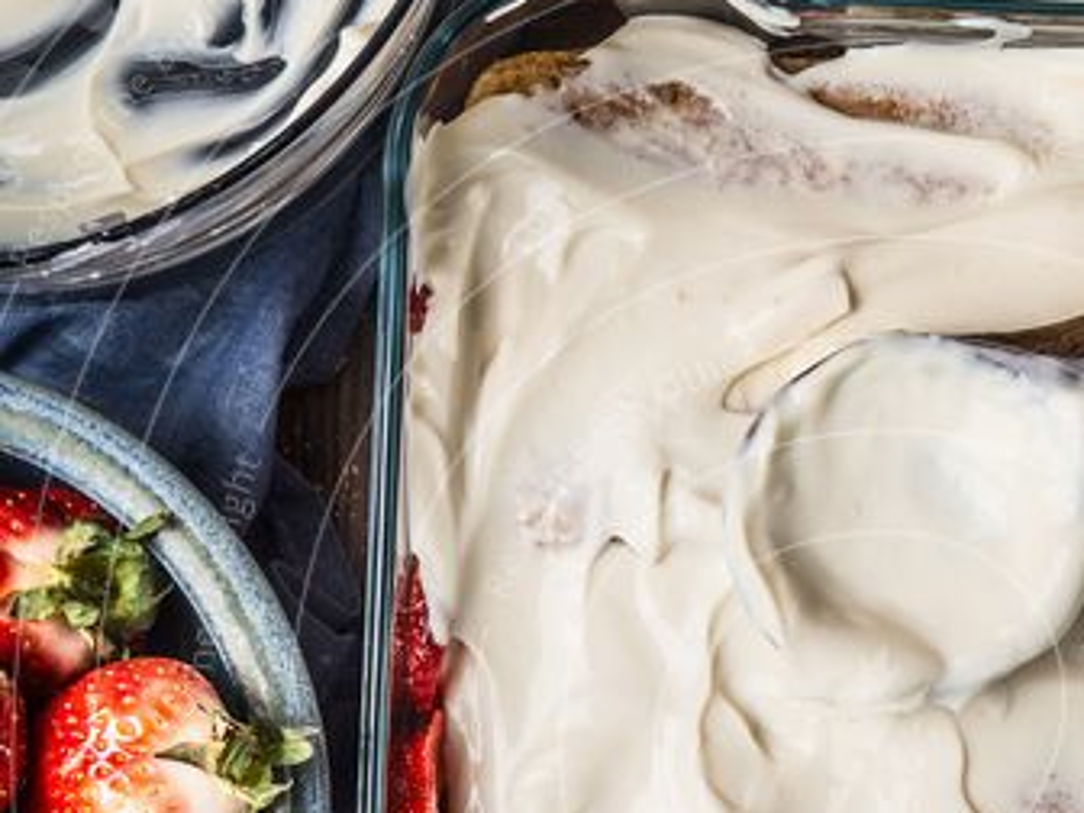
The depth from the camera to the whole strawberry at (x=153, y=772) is 28in.
